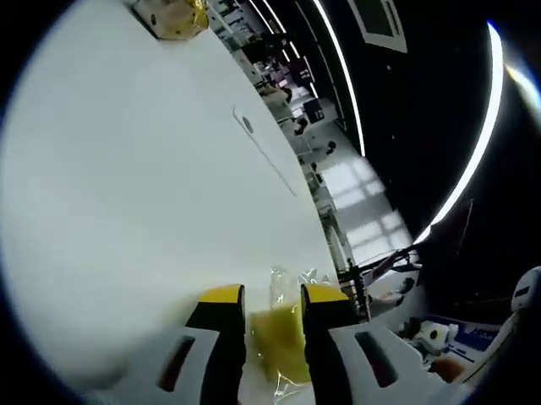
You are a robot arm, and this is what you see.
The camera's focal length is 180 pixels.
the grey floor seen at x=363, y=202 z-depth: 470.5 cm.
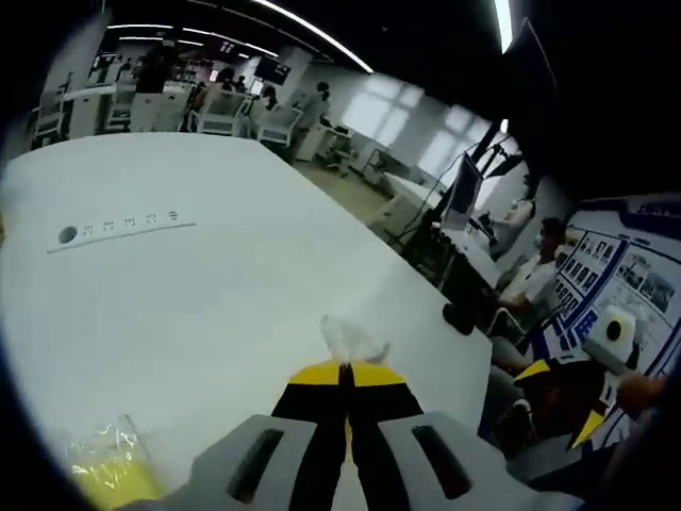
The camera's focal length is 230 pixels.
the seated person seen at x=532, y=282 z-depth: 113.3 cm.
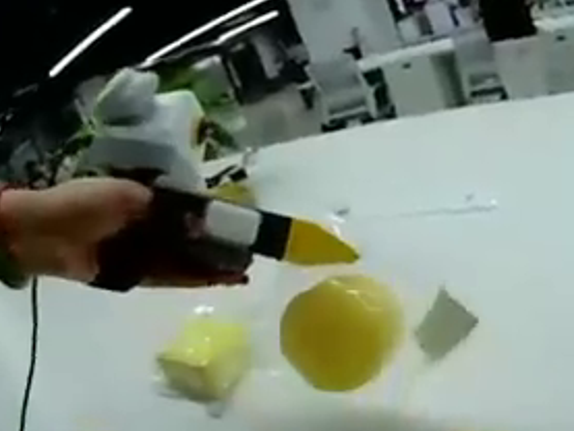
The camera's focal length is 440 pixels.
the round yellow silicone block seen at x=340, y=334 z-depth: 26.9 cm.
